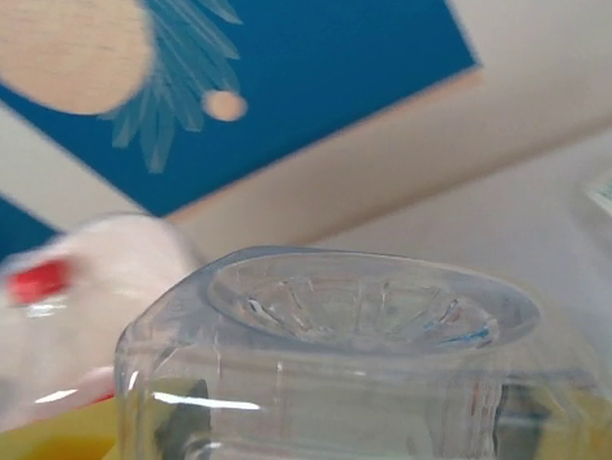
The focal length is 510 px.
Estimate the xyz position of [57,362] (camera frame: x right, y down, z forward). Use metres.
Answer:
(-0.166, 0.089, 0.354)

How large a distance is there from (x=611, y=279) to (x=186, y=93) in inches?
16.21

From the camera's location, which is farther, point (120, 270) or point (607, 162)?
point (607, 162)

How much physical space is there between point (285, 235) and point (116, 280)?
327 millimetres

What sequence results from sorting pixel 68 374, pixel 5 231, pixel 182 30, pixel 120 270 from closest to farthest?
1. pixel 120 270
2. pixel 68 374
3. pixel 182 30
4. pixel 5 231

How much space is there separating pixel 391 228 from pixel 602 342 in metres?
0.256

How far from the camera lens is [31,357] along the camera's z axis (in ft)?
1.135

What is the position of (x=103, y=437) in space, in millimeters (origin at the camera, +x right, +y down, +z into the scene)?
(-28, 29, 74)

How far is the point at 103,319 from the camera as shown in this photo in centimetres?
35.2

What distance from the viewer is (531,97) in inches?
18.40

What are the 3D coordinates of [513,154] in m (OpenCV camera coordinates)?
(0.218, -0.079, 0.521)

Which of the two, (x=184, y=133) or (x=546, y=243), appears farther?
(x=184, y=133)

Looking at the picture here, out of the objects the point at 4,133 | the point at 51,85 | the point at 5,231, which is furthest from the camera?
the point at 5,231

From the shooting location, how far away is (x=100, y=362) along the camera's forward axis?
365 millimetres

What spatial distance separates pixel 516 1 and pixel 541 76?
0.080 m

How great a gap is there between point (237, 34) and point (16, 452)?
0.424m

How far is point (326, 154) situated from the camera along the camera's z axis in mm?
541

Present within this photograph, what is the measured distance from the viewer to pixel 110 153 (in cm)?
56.2

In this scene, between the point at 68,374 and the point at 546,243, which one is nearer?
the point at 68,374

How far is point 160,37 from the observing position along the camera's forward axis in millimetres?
451

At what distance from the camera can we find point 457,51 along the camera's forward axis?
1.441 ft

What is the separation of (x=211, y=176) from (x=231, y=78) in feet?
0.439

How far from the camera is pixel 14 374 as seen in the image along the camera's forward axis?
34.3cm
